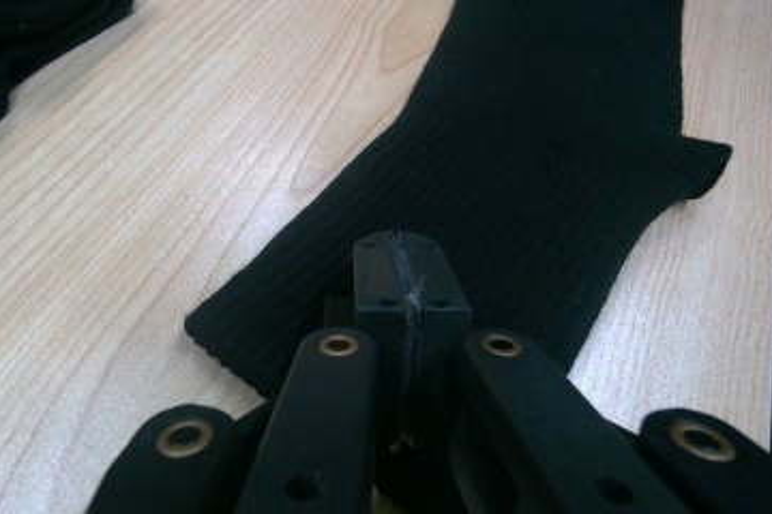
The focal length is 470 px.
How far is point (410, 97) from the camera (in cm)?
15.0
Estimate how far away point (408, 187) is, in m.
0.116
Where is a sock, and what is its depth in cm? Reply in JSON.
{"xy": [530, 161], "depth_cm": 13.6}
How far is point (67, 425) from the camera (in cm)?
9.7
